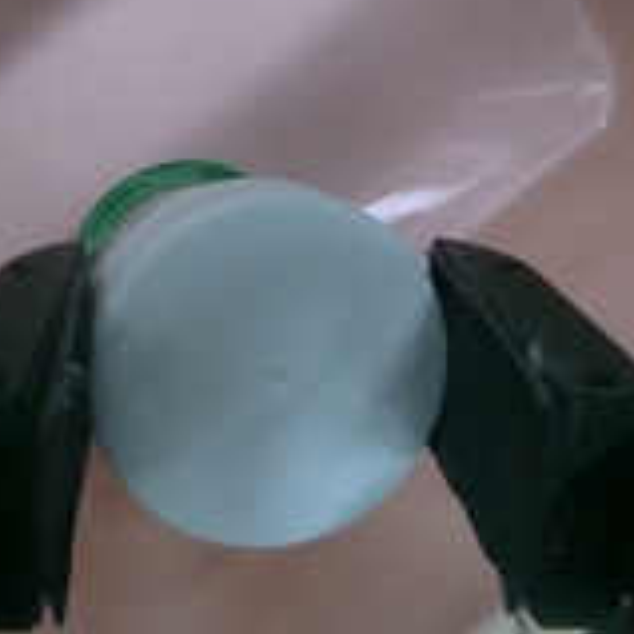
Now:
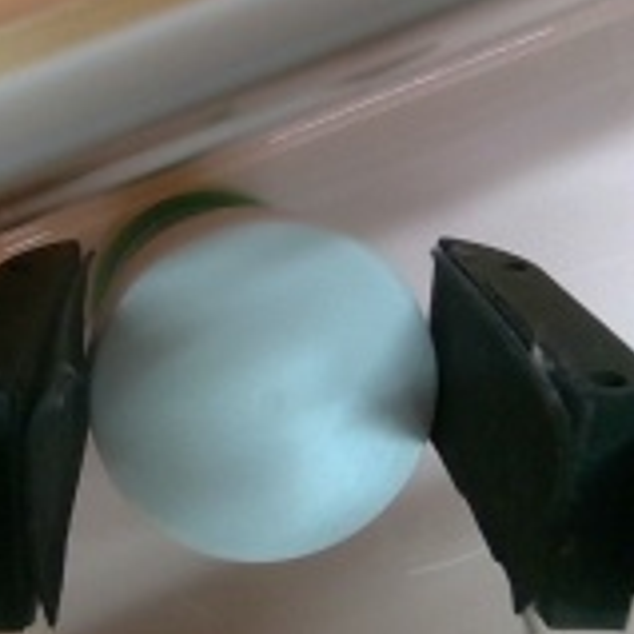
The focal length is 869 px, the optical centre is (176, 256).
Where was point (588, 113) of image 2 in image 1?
out of view
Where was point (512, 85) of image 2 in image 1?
out of view
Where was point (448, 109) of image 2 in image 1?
out of view
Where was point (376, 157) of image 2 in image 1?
out of view
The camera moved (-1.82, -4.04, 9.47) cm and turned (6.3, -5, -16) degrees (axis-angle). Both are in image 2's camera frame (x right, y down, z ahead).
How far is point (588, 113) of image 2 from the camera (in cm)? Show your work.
In image 1: out of view, so can't triangulate
Depth ≈ 14.8 cm
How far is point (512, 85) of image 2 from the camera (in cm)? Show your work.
In image 1: out of view, so can't triangulate
Depth ≈ 14.8 cm
